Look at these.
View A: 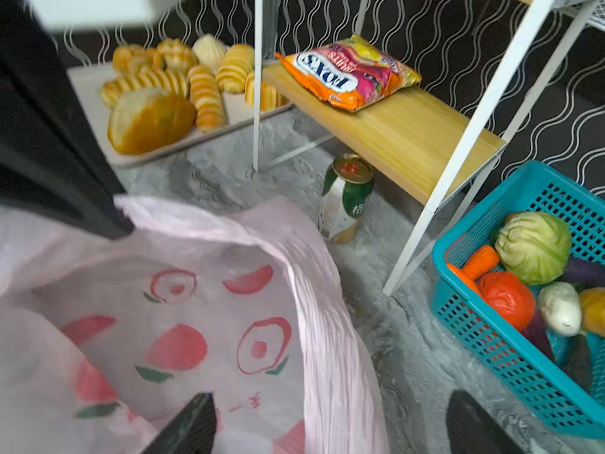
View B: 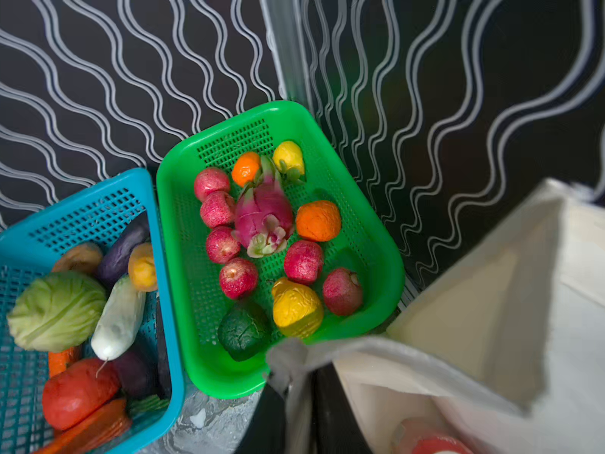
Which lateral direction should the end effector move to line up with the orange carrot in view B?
left

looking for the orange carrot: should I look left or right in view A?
right

